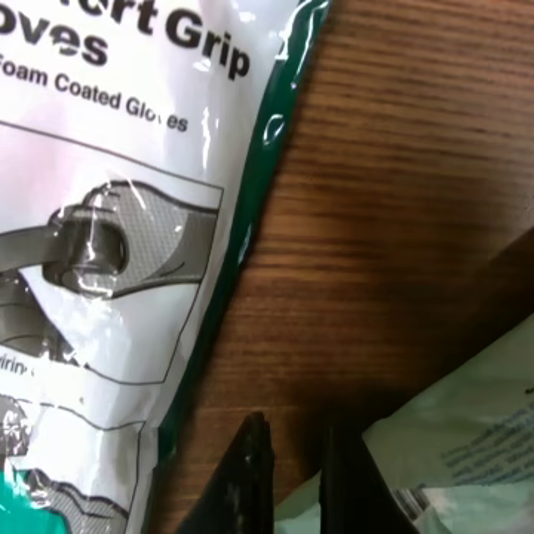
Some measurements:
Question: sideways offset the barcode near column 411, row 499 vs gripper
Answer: Something like 2.5 centimetres to the right.

